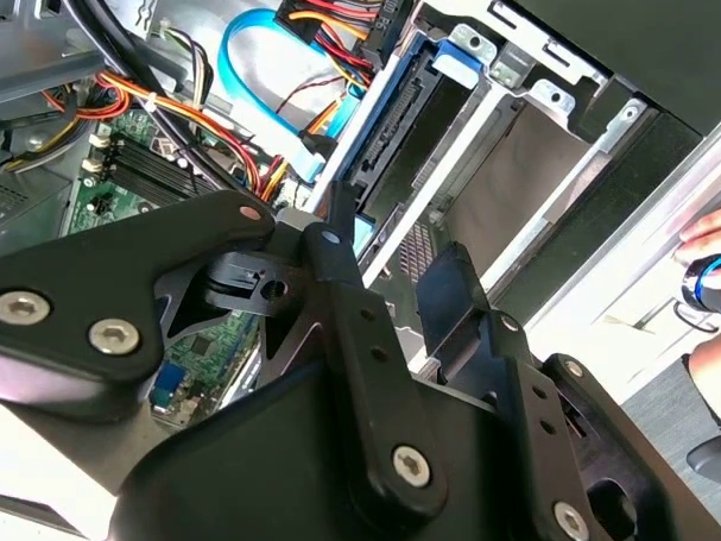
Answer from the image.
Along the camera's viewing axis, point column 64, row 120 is 32.2 cm out.
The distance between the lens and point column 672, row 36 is 14.1 cm.
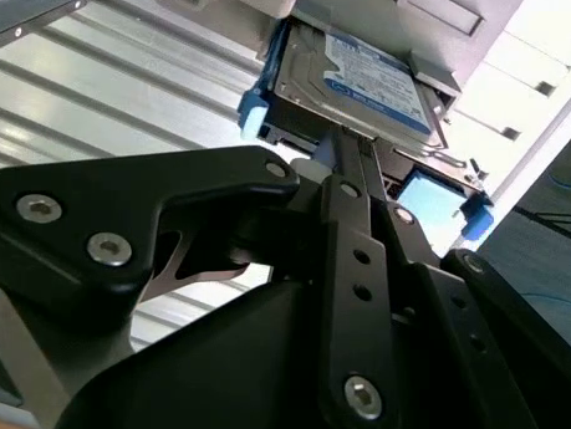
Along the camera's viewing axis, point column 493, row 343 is 8.5 cm out.
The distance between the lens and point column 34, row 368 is 7.3 cm.
